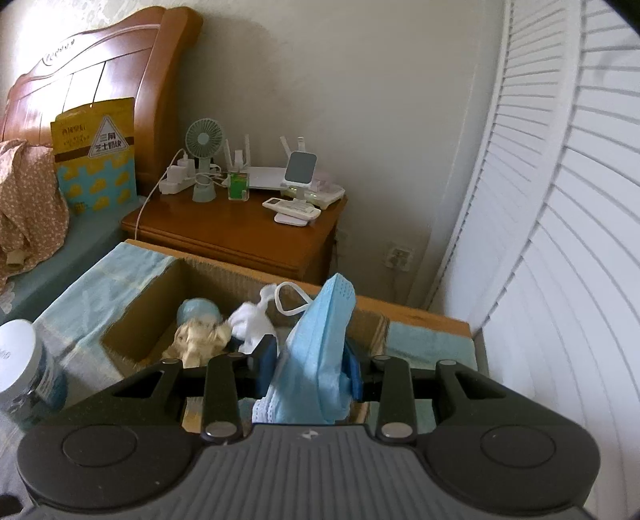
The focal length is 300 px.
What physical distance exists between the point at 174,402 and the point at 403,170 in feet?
2.688

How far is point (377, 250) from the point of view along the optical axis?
0.925 metres

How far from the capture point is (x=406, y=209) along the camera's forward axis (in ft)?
2.694

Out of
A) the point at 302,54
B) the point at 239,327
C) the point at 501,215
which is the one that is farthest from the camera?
the point at 302,54

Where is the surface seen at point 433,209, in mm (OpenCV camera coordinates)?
(352, -191, 796)

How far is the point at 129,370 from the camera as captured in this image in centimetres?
20.5

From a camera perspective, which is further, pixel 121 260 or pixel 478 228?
pixel 478 228

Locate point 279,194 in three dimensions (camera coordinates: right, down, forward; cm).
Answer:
(-8.5, -21.6, 77.2)

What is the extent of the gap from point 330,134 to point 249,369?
79.1 centimetres

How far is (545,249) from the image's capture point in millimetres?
249

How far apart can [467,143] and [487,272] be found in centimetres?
39.0

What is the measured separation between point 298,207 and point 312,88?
363mm

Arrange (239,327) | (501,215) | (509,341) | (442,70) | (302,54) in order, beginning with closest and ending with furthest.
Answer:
(239,327), (509,341), (501,215), (442,70), (302,54)

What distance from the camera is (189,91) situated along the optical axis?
0.764 m

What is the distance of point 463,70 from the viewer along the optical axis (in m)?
0.552

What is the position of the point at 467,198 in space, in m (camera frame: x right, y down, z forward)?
(0.410, -0.204, 0.692)

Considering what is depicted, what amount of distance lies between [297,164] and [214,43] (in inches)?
20.60

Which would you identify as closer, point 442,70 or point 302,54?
point 442,70

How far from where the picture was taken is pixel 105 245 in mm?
599

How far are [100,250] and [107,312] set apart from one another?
38.5cm

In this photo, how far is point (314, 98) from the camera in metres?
0.714

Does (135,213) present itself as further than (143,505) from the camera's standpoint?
Yes

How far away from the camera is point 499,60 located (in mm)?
469
